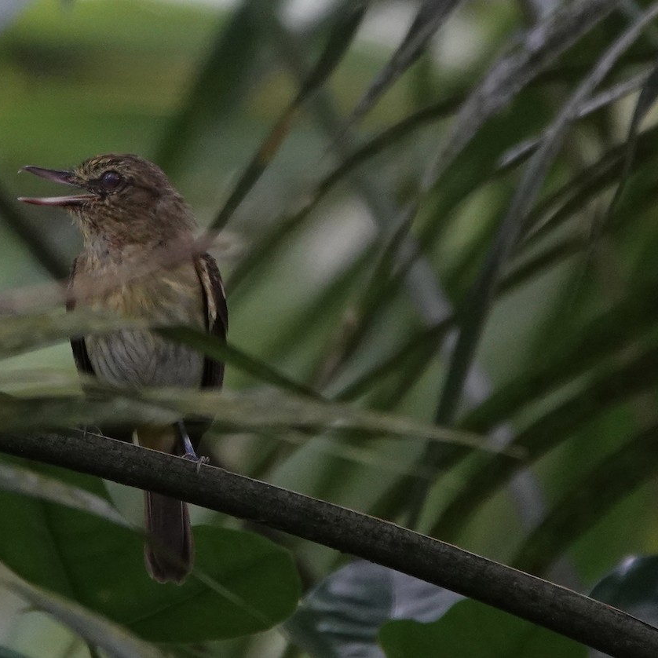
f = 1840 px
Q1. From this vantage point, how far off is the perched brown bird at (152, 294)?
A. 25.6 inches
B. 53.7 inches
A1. A

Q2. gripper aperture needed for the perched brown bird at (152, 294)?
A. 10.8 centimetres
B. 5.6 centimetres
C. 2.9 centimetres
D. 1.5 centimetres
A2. B

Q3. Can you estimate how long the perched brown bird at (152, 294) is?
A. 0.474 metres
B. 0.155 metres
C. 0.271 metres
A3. B

